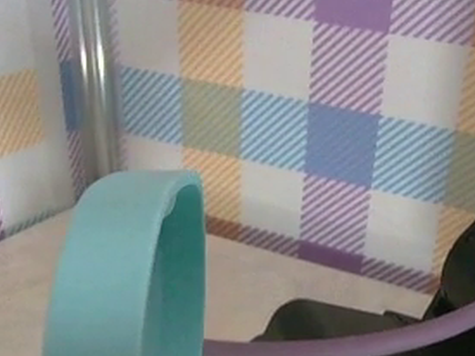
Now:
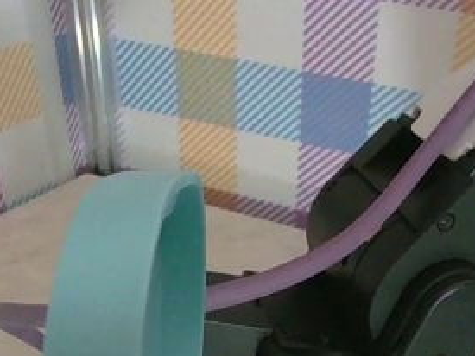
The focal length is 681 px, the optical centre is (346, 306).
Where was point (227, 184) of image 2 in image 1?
[229, 213]
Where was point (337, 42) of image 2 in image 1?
[345, 74]
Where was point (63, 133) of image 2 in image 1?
[64, 160]
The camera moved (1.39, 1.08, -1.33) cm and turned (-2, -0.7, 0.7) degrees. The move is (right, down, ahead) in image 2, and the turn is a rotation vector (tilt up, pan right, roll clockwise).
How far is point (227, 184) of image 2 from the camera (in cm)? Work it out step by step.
Same point in image 1: (229, 213)
Lens distortion: small
Corrected for the turn = (229, 213) rotated by (2, 0.7, -0.7) degrees = (236, 190)
Shift in x = 236 − 227 = 9 px, too small to triangulate
Depth ≈ 91.3 cm
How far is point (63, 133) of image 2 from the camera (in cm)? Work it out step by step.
Same point in image 1: (64, 160)
Lens distortion: small
Corrected for the turn = (64, 160) rotated by (2, 0.7, -0.7) degrees = (70, 139)
Shift in x = 70 − 63 = 7 px, too small to triangulate
Depth ≈ 88.6 cm
